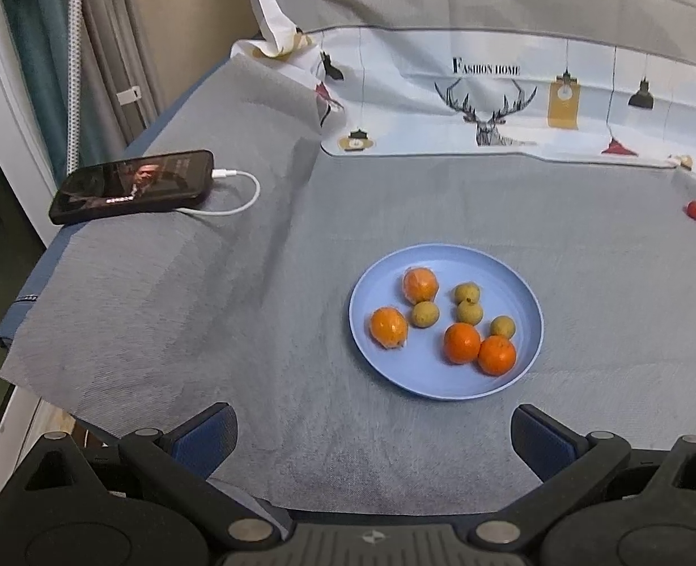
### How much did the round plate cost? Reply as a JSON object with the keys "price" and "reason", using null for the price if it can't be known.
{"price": null, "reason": "The photo shows no price, so I can't tell what the plate cost."}

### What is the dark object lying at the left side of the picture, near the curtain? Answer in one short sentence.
It is a phone with its screen on and a white cable plugged in.

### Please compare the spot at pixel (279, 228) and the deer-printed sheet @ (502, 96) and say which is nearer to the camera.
spot at pixel (279, 228)

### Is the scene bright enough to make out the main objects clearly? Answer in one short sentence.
Yes, the lighting is even enough to see the main objects clearly.

